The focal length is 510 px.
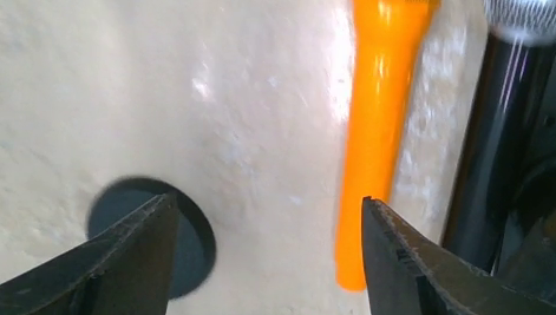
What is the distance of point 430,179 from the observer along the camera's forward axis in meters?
0.334

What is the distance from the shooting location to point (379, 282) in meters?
0.119

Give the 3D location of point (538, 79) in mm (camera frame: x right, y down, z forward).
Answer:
(149, -44, 281)

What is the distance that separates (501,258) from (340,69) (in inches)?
6.35

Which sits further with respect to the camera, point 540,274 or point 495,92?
point 495,92

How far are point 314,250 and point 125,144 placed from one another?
0.165 meters

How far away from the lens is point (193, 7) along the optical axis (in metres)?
0.331

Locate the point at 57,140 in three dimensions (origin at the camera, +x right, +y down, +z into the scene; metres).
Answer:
(-0.176, -0.014, 0.410)

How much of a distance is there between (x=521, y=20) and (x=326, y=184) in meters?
0.170

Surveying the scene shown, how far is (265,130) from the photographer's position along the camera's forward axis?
1.160 ft

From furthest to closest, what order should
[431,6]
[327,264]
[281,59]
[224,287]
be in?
[224,287] > [327,264] > [281,59] > [431,6]

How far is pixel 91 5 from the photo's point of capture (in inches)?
13.83

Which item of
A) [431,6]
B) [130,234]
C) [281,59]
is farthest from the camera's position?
[281,59]

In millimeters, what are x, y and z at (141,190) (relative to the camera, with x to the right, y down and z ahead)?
(-103, 24, 390)

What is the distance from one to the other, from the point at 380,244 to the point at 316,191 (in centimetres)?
24.6

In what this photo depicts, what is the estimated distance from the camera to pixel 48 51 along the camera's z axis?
0.377 meters

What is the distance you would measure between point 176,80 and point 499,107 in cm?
21.3

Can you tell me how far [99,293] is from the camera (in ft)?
0.291

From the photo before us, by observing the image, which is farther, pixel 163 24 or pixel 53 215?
pixel 53 215

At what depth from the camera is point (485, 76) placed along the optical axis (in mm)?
267

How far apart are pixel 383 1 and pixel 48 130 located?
0.290 metres

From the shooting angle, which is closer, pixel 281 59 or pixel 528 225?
pixel 528 225

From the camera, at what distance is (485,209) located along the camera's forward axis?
11.43 inches
